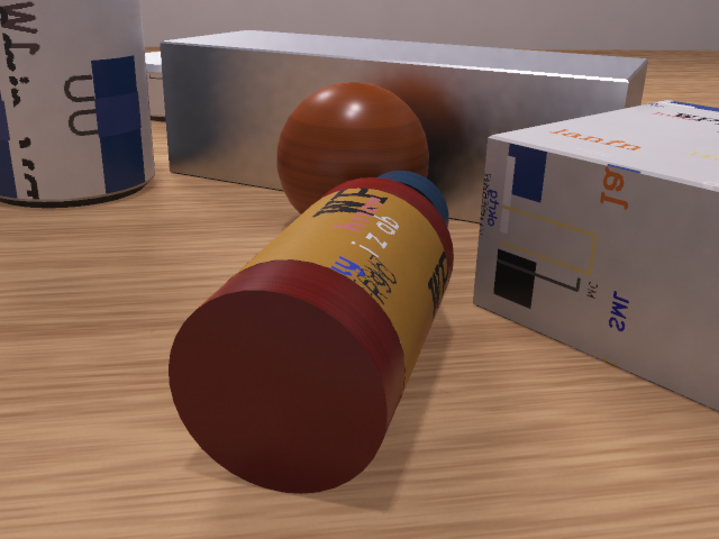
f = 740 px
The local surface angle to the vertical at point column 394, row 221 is 60 deg.
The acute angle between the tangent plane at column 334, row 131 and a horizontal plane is 58 deg.
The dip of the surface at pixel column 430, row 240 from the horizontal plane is 56 deg.
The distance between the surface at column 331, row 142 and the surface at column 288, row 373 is 5.1 inches.
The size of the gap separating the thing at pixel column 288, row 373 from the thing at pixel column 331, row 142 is 0.5 inches.
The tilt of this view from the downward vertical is 67 deg.
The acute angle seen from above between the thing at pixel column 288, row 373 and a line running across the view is 74 deg.
